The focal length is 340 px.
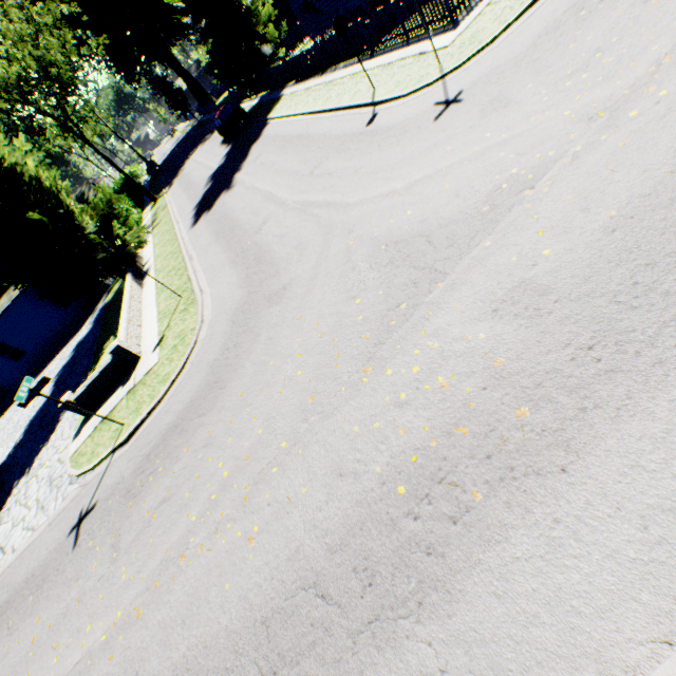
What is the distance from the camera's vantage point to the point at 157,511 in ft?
21.6

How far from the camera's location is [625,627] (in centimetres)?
250

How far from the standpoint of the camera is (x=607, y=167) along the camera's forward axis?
4.68 metres

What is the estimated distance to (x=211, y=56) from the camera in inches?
982

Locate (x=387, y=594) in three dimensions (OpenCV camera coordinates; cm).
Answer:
(51, 267, 353)

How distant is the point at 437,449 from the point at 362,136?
33.2ft

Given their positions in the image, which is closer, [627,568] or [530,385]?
[627,568]

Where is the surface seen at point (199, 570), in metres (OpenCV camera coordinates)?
(-2.13, 3.57, 5.18)

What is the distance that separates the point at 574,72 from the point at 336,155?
6.68 meters

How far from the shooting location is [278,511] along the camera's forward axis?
4.89 m

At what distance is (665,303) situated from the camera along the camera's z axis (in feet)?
11.2

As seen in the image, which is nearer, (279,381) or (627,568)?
(627,568)

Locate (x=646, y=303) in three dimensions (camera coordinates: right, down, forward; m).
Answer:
(3.22, -0.36, 3.53)

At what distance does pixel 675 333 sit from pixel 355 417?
3658 millimetres

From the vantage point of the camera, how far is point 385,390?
4914mm

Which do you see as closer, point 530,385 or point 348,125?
point 530,385

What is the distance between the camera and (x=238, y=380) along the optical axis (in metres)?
7.36

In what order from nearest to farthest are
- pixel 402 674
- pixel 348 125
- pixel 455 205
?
1. pixel 402 674
2. pixel 455 205
3. pixel 348 125

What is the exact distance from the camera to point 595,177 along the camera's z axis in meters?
4.71

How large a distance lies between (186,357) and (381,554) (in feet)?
24.9

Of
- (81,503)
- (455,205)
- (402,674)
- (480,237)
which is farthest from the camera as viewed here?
(81,503)

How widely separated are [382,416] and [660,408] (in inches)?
112

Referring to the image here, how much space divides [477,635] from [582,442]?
1.97 meters
